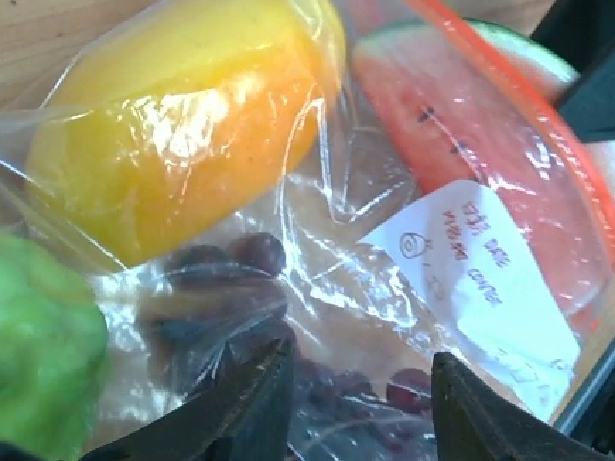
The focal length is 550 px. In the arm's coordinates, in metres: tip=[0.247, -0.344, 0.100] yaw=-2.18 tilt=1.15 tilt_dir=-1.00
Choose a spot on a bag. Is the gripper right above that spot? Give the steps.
Bag: pixel (342, 207)
Going straight down, the gripper lands at: (217, 357)
Error right in the picture ≈ 0.021 m
Error up in the picture ≈ 0.054 m
Picture right, in the arm's axes = (cos(yaw), sin(yaw)) = (cos(-2.18), sin(-2.18)) = (-0.572, -0.820)
Picture up, in the arm's axes = (-sin(yaw), cos(yaw)) = (0.820, -0.572)
Move = error right · picture right + error up · picture up = 0.021 · (-0.572, -0.820) + 0.054 · (0.820, -0.572) = (0.032, -0.048) m
New position = tip + move = (0.247, -0.344) + (0.032, -0.048) = (0.279, -0.392) m
Length of the move = √(0.032² + (-0.048)²) = 0.058 m
Lined up (within 0.02 m)? 0.058 ≥ 0.02, so no
